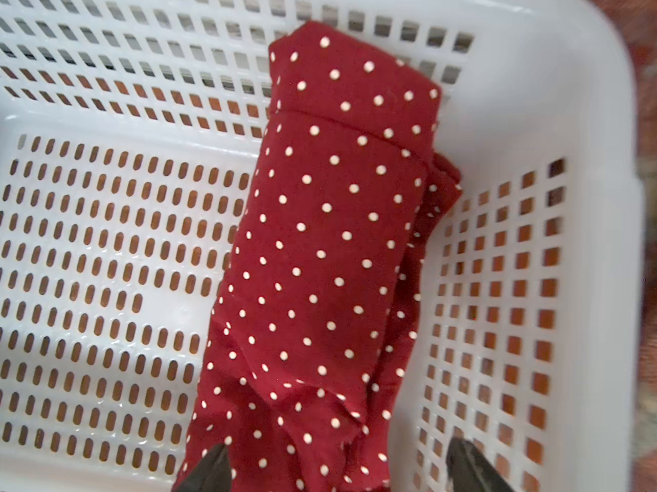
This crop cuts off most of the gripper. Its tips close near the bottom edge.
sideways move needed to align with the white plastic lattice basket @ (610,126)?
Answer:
Right by 8.2 centimeters.
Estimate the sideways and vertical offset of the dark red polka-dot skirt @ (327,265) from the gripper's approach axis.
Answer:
Left by 1.1 centimeters; up by 2.4 centimeters.
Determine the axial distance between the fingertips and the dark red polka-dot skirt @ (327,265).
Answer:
7.1 centimeters.
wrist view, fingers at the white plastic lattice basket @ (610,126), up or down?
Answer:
Up.
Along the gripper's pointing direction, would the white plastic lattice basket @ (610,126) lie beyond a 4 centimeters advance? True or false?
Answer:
True.
